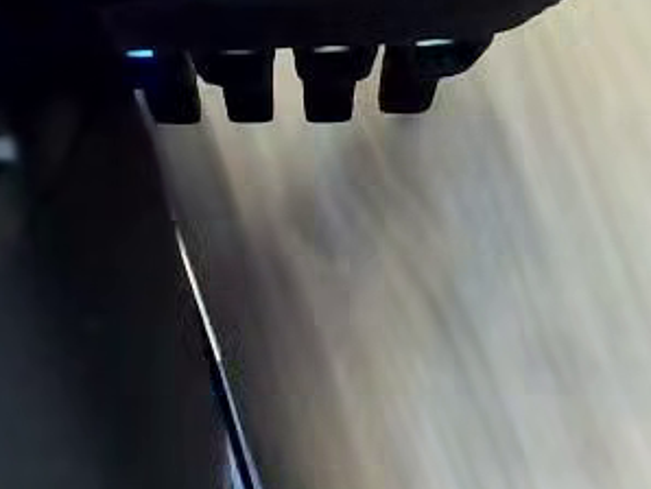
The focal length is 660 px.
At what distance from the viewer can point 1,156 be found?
4.8 cm

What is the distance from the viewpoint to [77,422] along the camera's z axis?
0.063 m

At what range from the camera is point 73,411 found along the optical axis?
62 mm

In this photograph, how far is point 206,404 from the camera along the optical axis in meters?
0.090

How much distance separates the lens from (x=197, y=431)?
8.6cm

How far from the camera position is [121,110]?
0.063 metres

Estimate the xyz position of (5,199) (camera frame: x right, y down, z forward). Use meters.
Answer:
(-0.025, -0.003, 0.048)

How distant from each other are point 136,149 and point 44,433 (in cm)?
2.9

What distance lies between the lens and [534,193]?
204mm

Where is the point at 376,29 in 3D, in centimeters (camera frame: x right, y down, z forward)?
(0.6, -2.4, 7.5)

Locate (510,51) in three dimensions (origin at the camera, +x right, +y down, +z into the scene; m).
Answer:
(0.054, -0.057, 0.200)

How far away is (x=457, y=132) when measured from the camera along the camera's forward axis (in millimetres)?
217

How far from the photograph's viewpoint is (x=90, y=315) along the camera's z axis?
60 mm
